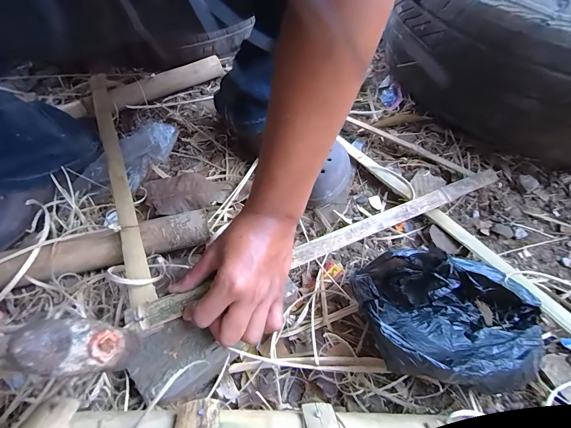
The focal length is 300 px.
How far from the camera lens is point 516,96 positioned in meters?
0.41

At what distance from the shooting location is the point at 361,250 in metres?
0.41

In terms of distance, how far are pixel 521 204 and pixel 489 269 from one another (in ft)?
0.60

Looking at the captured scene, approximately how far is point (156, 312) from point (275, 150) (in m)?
0.18

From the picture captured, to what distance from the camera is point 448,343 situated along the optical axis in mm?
319

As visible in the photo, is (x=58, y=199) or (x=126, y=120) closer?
(x=58, y=199)

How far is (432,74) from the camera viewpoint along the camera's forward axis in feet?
1.70

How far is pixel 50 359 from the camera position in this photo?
0.527 ft

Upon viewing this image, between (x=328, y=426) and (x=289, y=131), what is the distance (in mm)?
230

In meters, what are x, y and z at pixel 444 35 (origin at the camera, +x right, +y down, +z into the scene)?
(0.242, -0.272, 0.464)

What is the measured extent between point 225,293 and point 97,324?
9.1cm

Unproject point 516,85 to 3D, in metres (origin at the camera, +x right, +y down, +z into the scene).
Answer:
(0.306, -0.171, 0.405)

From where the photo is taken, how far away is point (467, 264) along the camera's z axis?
351mm

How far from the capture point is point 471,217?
0.45 meters

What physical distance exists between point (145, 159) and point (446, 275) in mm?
424

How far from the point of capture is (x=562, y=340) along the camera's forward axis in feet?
1.16

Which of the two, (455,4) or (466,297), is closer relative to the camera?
(466,297)

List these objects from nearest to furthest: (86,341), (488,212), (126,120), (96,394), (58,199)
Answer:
(86,341) → (96,394) → (58,199) → (488,212) → (126,120)

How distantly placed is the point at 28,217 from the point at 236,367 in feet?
1.08

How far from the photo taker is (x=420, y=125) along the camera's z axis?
1.784ft

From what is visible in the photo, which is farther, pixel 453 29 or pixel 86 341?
pixel 453 29

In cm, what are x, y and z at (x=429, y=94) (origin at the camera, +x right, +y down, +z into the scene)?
(25.7, -21.3, 54.3)

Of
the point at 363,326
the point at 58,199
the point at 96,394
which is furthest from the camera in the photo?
the point at 58,199
